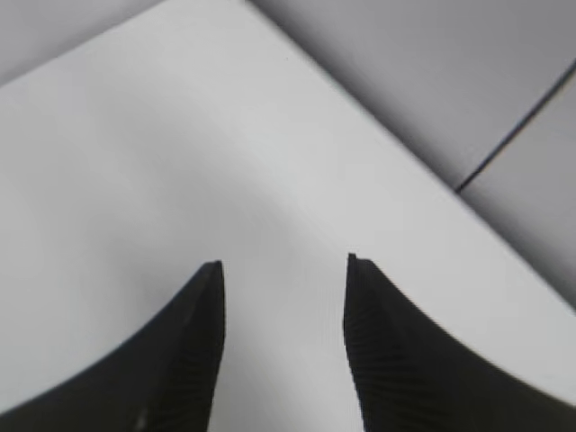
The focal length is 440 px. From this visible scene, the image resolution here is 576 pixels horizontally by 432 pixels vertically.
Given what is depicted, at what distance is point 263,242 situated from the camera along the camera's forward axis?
34.1 centimetres

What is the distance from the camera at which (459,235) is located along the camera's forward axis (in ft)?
1.19

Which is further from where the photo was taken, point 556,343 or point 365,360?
point 556,343

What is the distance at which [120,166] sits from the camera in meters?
0.36

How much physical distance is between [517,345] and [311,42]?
315 mm

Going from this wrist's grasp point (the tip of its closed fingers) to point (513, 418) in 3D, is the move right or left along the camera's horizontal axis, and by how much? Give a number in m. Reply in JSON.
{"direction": "right", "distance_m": 0.030}

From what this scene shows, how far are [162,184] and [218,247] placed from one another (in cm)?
7.2

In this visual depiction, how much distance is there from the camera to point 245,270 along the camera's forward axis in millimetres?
332

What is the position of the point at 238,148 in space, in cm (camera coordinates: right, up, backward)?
(-4.3, 4.3, -37.4)

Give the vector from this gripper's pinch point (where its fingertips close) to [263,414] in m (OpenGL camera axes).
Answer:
(-0.017, -0.117, -0.174)

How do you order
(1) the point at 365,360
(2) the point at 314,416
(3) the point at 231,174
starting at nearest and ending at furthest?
(1) the point at 365,360 → (2) the point at 314,416 → (3) the point at 231,174

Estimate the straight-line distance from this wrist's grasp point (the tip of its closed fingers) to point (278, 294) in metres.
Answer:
0.21

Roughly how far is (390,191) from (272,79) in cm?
15.1

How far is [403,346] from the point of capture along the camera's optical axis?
0.256 feet

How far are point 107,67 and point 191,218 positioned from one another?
17.7cm

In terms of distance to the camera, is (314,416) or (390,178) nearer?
(314,416)

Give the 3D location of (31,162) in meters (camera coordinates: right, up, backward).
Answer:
(-0.212, 0.030, -0.364)

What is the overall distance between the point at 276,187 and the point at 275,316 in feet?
0.34

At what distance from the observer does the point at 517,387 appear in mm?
66

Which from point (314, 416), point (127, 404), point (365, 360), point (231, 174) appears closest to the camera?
point (127, 404)

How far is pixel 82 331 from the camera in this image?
31.2cm

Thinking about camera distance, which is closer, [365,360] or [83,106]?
[365,360]

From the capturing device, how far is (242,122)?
38.8cm

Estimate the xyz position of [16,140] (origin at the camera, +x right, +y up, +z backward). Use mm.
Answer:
(-229, 49, -372)

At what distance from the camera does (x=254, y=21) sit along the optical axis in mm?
441

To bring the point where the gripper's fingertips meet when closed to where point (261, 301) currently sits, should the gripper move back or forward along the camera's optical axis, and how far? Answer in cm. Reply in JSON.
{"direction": "forward", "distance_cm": 20.2}

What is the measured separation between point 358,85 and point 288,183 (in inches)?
5.27
